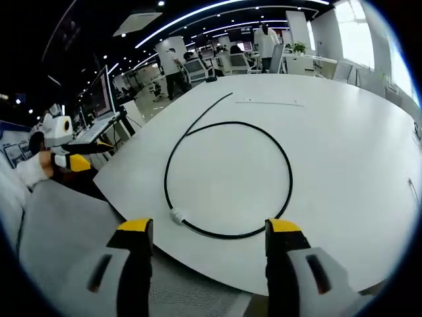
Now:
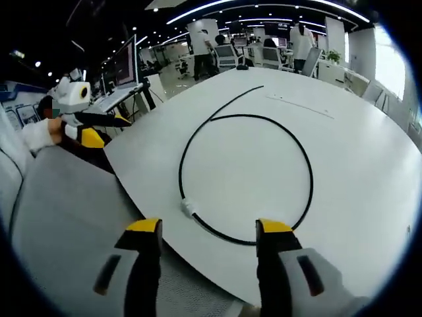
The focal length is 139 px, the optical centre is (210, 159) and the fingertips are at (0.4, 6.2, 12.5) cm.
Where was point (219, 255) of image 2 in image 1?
[214, 253]
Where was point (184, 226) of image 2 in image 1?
[176, 233]
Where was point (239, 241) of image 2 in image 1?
[231, 237]
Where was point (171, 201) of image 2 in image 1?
[160, 213]
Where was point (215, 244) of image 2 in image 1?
[208, 243]
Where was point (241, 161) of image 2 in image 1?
[220, 166]
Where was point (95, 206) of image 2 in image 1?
[93, 230]
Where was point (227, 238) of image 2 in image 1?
[220, 236]
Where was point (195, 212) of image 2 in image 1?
[184, 219]
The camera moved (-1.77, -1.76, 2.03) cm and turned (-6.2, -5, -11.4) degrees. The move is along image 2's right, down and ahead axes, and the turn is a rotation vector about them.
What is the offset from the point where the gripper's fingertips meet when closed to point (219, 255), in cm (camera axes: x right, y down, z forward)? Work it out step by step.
In image 1: (214, 253)
Lens distortion: too large to triangulate
Estimated depth ≈ 17.3 cm
Right of the camera ≈ 1.4 cm
Down from the camera ≈ 14.6 cm
Offset = (right, down, depth) - fingertips = (1.4, 14.6, 17.3) - (0.4, 6.2, 12.5) = (1.0, 8.4, 4.8) cm
Between the fingers? no
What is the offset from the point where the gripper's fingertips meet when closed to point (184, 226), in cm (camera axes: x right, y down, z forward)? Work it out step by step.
In image 1: (176, 233)
Lens distortion: too large to triangulate
Estimated depth ≈ 21.6 cm
Right of the camera ≈ -4.6 cm
Down from the camera ≈ 11.6 cm
Offset = (right, down, depth) - fingertips = (-4.6, 11.6, 21.6) - (0.4, 6.2, 12.5) = (-5.0, 5.4, 9.1) cm
Between the fingers? no
